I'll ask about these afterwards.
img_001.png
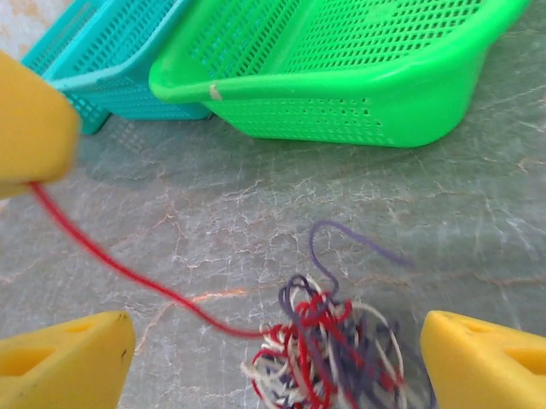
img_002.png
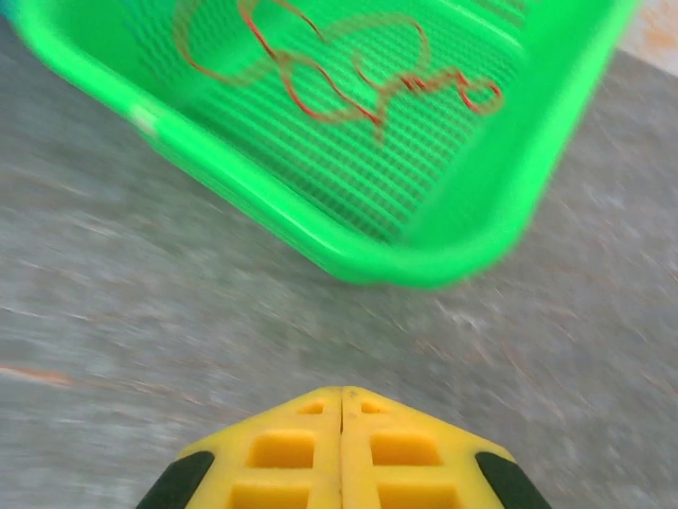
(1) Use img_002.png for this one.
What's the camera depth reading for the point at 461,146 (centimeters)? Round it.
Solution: ~31 centimeters
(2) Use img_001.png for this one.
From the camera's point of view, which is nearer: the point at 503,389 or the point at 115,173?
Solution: The point at 503,389
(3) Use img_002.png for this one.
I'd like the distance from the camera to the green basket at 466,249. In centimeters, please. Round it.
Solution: ~16 centimeters
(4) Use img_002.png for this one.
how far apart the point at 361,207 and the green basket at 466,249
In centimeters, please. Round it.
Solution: ~12 centimeters
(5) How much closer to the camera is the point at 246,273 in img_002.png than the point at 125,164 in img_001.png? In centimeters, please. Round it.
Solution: 18 centimeters
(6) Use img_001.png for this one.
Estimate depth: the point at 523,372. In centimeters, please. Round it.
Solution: ~6 centimeters
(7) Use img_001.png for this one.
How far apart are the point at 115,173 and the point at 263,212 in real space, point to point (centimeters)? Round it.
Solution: ~26 centimeters
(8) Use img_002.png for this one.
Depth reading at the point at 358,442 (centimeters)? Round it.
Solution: ~7 centimeters
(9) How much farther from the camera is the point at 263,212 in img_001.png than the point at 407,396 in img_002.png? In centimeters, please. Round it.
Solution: 4 centimeters
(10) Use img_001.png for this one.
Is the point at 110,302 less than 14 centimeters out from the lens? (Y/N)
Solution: N
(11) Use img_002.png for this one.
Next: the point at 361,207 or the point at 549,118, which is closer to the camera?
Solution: The point at 549,118
